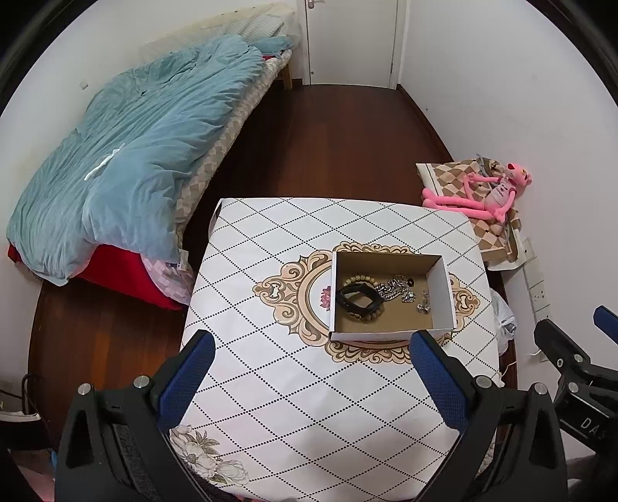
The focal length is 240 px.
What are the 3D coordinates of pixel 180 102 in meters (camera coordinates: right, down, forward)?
(-0.433, -0.530, 0.567)

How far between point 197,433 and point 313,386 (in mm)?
212

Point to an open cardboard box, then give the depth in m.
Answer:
(440, 286), 0.332 m

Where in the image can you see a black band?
(357,297)

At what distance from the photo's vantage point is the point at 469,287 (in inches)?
14.78

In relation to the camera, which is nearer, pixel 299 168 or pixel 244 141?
pixel 299 168

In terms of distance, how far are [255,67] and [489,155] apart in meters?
1.17

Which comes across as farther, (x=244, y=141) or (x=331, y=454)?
(x=244, y=141)

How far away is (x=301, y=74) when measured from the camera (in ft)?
5.77

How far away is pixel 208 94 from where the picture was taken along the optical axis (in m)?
0.60

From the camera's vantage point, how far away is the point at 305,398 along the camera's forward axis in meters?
0.31

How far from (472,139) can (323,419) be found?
1.30 m

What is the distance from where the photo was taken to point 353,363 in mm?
331

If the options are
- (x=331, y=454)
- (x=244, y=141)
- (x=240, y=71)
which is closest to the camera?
(x=331, y=454)

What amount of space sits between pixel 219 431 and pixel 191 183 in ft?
1.87

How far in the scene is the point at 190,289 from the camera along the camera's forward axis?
1.814 ft

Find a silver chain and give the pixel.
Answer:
[394, 288]

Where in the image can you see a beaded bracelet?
[357,279]

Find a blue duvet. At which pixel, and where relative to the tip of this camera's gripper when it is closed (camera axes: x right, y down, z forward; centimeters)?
[128, 162], offset (-40.1, -25.3, 24.0)

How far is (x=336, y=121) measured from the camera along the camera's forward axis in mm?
1453

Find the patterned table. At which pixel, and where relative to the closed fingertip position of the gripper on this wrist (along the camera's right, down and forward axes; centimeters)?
[294, 386], offset (-2.4, 15.0, 18.7)

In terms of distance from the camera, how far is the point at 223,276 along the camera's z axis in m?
0.41

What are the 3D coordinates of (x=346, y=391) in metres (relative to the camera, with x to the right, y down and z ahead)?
(0.052, 0.190, 0.310)
